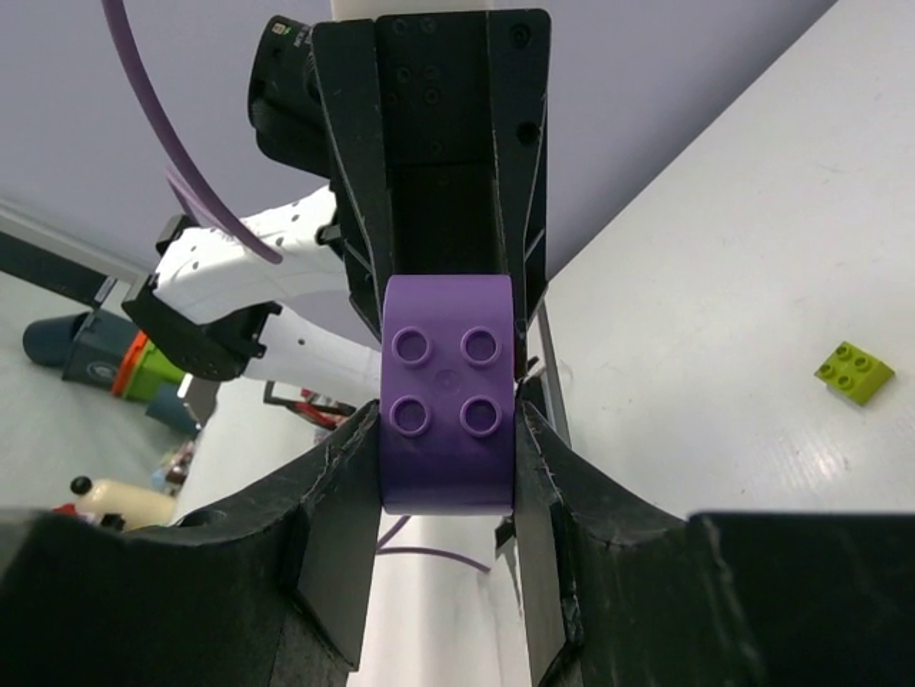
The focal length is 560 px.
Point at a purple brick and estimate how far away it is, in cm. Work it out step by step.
Pixel: (446, 458)
Endpoints: (447, 276), (447, 513)
Size in the image = 513 − 276 = 237 px
Real size ≈ 5.6 cm
Distance from the camera = focal length × real size / size in the image = 560 × 5.6 / 237 = 13.2 cm
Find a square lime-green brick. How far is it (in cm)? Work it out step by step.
Pixel: (849, 371)
Endpoints: (842, 392), (867, 354)
Size in the image = √((867 − 842)² + (392 − 354)²) = 45 px
Real size ≈ 3.0 cm
Distance from the camera = focal length × real size / size in the image = 560 × 3.0 / 45 = 37.3 cm
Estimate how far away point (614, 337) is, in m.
0.639
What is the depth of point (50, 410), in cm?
249.5
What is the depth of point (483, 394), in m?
0.129
